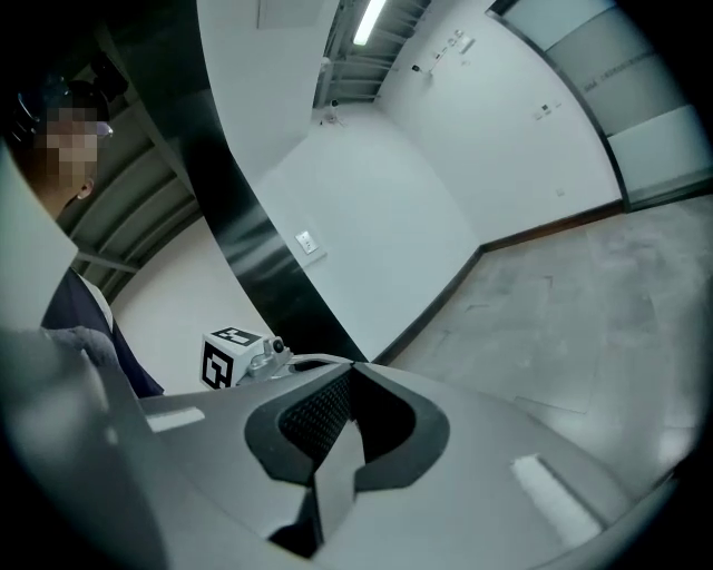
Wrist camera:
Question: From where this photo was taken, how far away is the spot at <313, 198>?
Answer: Roughly 161.7 centimeters.

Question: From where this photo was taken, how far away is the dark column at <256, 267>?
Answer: Roughly 108.4 centimeters.

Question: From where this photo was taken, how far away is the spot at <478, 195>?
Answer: Roughly 191.8 centimeters.

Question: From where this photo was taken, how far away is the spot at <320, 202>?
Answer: Roughly 163.1 centimeters.

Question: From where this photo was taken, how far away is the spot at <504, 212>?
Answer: Roughly 174.0 centimeters.

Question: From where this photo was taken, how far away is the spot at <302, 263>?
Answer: Roughly 150.3 centimeters.

